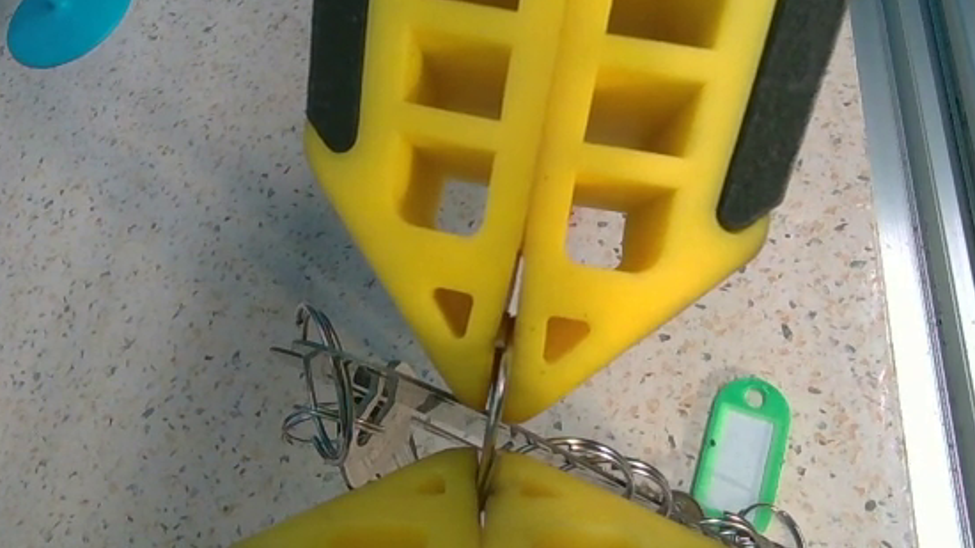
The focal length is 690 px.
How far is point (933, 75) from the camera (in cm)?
24.9
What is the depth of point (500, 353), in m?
0.080
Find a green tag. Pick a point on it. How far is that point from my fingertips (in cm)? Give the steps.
Where the fingertips would meet: pixel (482, 492), depth: about 9.3 cm
Green tag: pixel (747, 430), depth: about 20.8 cm
Ahead = object depth - fingertip depth = 20.8 - 9.3 = 11.5 cm
Right of the fingertips: about 8.2 cm
Down from the fingertips: about 2.4 cm
Total distance = sqrt(ahead^2 + right^2 + down^2) = sqrt(11.5^2 + 8.2^2 + 2.4^2) = 14.3 cm
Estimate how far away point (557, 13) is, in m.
0.066
